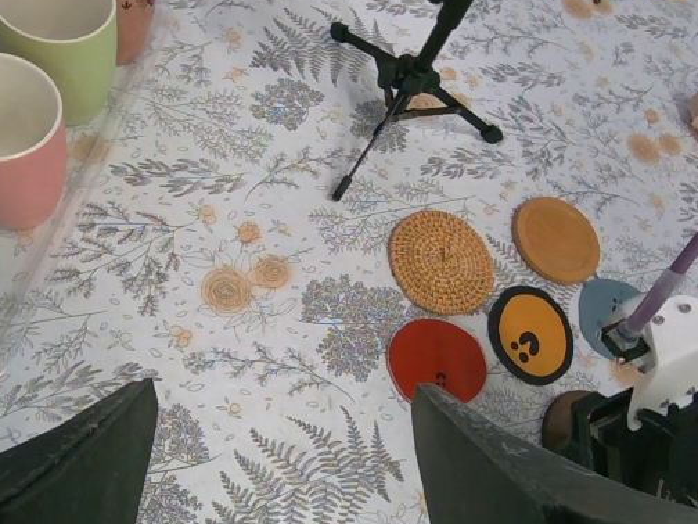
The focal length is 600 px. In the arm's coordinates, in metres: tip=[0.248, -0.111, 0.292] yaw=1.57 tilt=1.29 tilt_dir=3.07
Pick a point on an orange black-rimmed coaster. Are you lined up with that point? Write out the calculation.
Orange black-rimmed coaster: at (531, 334)
Spot straight below the gripper: (185, 508)
Offset right in the picture ≈ 0.287 m
Offset up in the picture ≈ 0.151 m
Picture right, in the arm's axes = (cos(yaw), sin(yaw)) = (cos(1.57), sin(1.57)) = (0.001, 1.000)
Picture up, in the arm's axes = (-sin(yaw), cos(yaw)) = (-1.000, 0.001)
Move = offset right × picture right + offset up × picture up = 0.287 × (0.001, 1.000) + 0.151 × (-1.000, 0.001) = (-0.151, 0.287) m
Goal = tip + move = (0.248, -0.111) + (-0.151, 0.287) = (0.097, 0.176) m
Distance to move = √((-0.151)² + 0.287²) = 0.324 m
Lined up (within 0.02 m)? 0.324 ≥ 0.02, so no
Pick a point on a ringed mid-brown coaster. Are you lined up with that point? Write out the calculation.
Ringed mid-brown coaster: at (441, 259)
Spot straight below the gripper: (185, 508)
Offset right in the picture ≈ 0.205 m
Offset up in the picture ≈ 0.212 m
Picture right, in the arm's axes = (cos(yaw), sin(yaw)) = (cos(1.57), sin(1.57)) = (0.001, 1.000)
Picture up, in the arm's axes = (-sin(yaw), cos(yaw)) = (-1.000, 0.001)
Move = offset right × picture right + offset up × picture up = 0.205 × (0.001, 1.000) + 0.212 × (-1.000, 0.001) = (-0.212, 0.205) m
Goal = tip + move = (0.248, -0.111) + (-0.212, 0.205) = (0.036, 0.094) m
Distance to move = √((-0.212)² + 0.205²) = 0.295 m
Lined up (within 0.02 m)? 0.295 ≥ 0.02, so no
